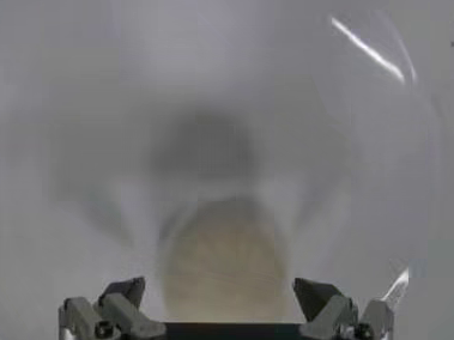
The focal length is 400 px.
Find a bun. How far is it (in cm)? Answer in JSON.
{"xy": [225, 262], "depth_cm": 27.5}
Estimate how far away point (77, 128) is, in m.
0.258
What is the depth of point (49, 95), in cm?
25.1
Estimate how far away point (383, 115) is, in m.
0.285
